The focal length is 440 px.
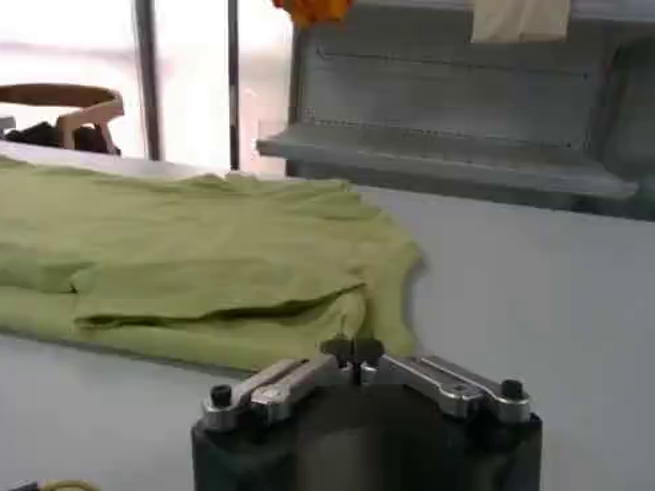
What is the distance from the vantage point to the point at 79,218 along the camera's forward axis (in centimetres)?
40.2

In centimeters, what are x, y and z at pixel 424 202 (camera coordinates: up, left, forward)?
(5.1, -11.4, 51.7)

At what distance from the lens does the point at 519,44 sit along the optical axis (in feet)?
4.04

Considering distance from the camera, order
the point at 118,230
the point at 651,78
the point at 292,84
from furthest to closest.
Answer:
the point at 292,84 → the point at 651,78 → the point at 118,230

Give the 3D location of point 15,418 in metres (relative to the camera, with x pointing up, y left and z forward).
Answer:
(-0.074, 0.134, 0.190)

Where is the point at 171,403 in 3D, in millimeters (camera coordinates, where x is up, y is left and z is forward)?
(-72, 72, 203)

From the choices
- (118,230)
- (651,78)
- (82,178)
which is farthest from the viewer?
(651,78)

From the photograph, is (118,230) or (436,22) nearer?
(118,230)

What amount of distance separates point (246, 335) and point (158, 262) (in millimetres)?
107

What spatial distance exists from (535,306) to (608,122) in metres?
1.18

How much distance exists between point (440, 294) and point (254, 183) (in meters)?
0.29

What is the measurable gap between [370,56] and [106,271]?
1.22 meters

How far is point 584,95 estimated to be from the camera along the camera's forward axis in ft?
4.06

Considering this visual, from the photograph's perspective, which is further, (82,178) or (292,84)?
(292,84)

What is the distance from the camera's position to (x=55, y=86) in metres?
1.80

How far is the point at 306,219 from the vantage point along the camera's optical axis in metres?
0.44

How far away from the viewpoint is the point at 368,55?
133.8 centimetres

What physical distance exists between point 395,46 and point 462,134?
32.9cm

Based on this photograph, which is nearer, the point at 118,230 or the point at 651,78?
the point at 118,230

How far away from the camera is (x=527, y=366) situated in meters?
0.24

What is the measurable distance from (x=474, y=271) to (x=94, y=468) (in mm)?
280

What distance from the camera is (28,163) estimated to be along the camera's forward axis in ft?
1.77

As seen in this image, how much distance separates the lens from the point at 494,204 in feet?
1.71
